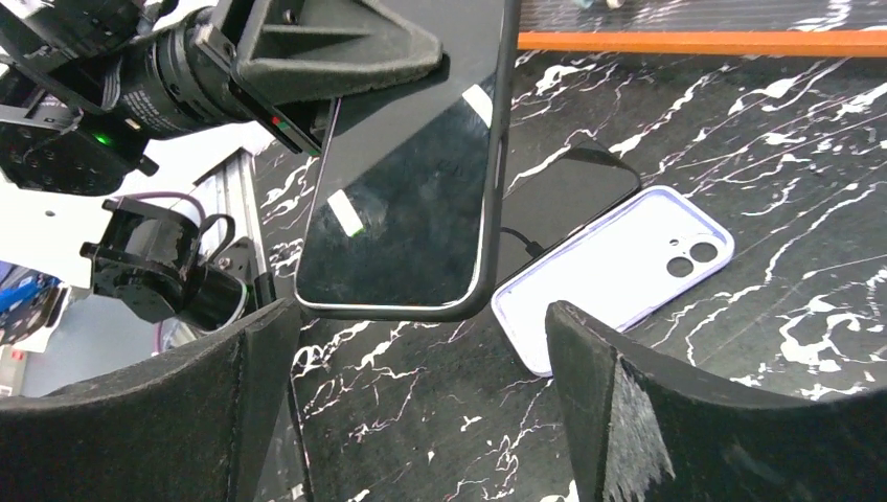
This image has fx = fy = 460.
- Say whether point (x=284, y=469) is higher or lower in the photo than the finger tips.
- Point (x=284, y=469) is lower in the photo.
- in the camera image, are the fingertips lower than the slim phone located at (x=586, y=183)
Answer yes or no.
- Yes.
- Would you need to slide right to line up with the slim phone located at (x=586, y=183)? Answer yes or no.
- yes
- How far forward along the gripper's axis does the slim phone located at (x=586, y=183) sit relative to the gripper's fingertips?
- That'd be 0.187 m.
